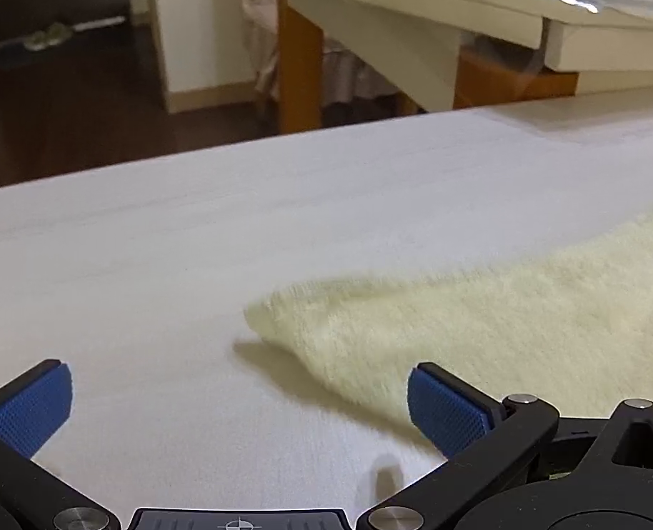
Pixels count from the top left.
Query: Please tell me the depth of the white table located at 93,251 as seen from the camera. Tell me briefly.
Result: Looks like 247 millimeters.
Query: Please tell me the depth of the surface at 72,468 as seen from the camera. Tell me briefly.
Result: Looks like 157 millimeters.
Query: Please tell me the depth of the pale yellow towel located at 522,315 as seen from the camera. Tell me briefly.
Result: Looks like 208 millimeters.
Query: Please tell me the depth of the surface at 33,9 as seen from the camera. Tell me briefly.
Result: Looks like 2566 millimeters.
Query: Please tell me the depth of the surface at 33,10 as seen from the camera. Tell me briefly.
Result: Looks like 2566 millimeters.
Query: Please tell me the depth of the surface at 143,233 as seen from the camera. Tell me briefly.
Result: Looks like 259 millimeters.
Query: How far from the camera would you say the surface at 63,523 is? Tell me briefly.
Result: Depth: 57 millimeters.
